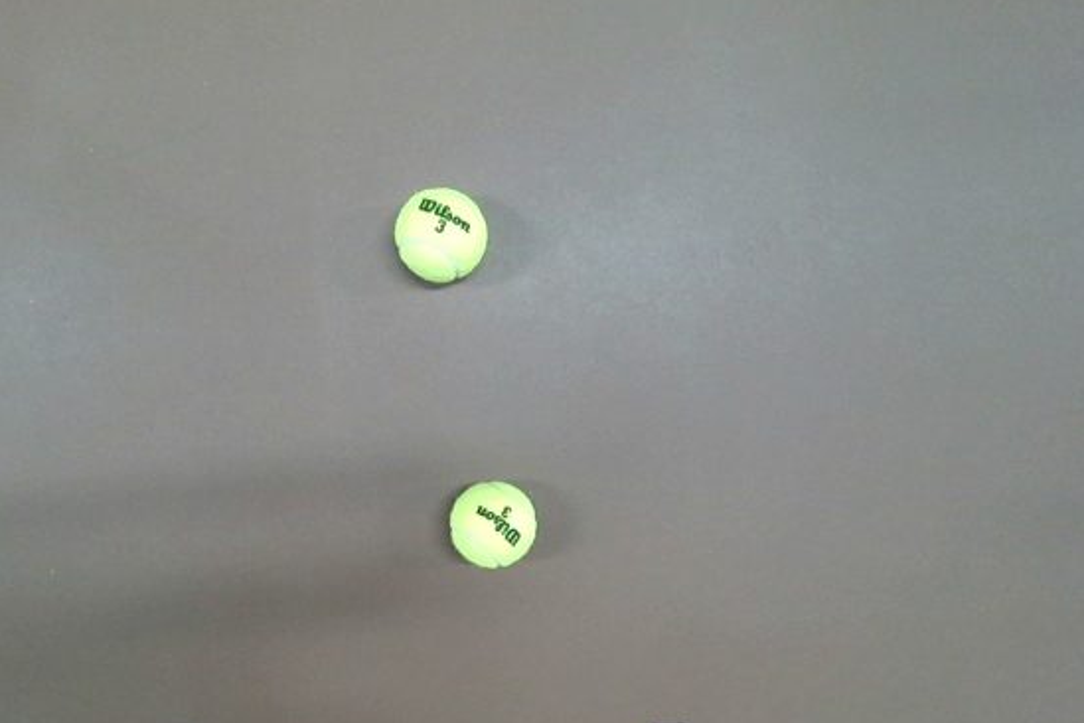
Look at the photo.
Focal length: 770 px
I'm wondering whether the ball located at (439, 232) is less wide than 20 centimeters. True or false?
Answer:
True
